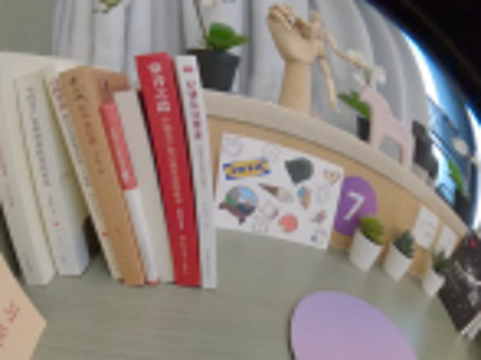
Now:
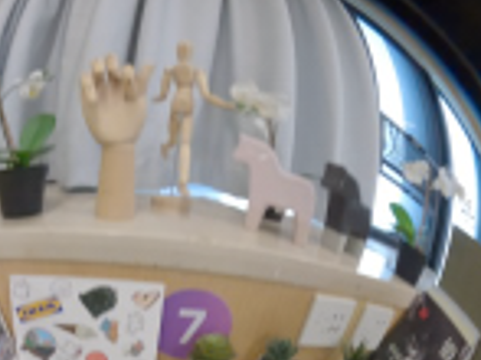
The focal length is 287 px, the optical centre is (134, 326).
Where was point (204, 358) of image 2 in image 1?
[369, 229]
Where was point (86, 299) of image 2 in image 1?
[290, 166]
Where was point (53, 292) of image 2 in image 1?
[264, 155]
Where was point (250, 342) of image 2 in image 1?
[384, 229]
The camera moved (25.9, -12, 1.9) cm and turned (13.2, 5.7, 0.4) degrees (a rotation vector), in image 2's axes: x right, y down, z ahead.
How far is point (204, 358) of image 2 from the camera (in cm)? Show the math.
Match in image 1: (369, 229)
Lens distortion: too large to triangulate
Depth ≈ 37.5 cm
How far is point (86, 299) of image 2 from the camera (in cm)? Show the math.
Match in image 1: (290, 166)
Lens distortion: too large to triangulate
Depth ≈ 37.8 cm
